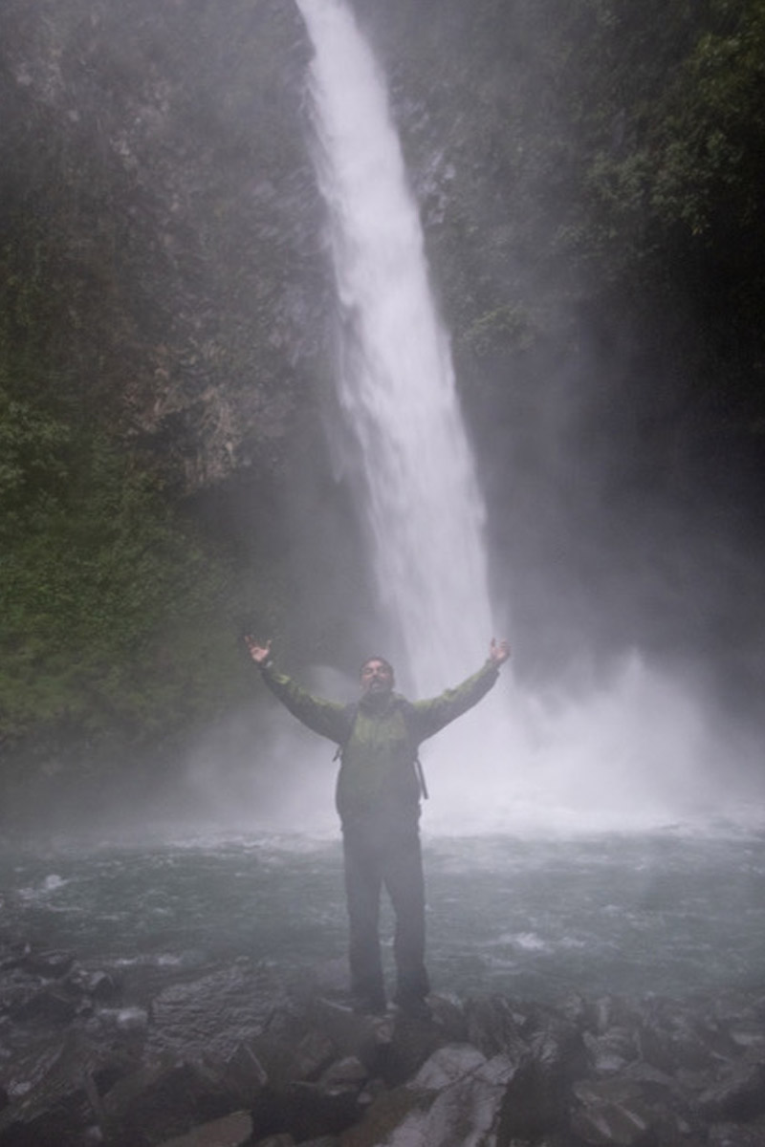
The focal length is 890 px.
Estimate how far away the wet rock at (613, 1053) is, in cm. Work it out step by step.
Endpoints: (589, 1056), (634, 1045)
Physical size ≈ 29.3 cm
Size in pixels = √((634 − 589)² + (1056 − 1045)²) = 46 px
Distance = focal length × physical size / size in pixels = 890 × 29.3 / 46 = 566.9 cm
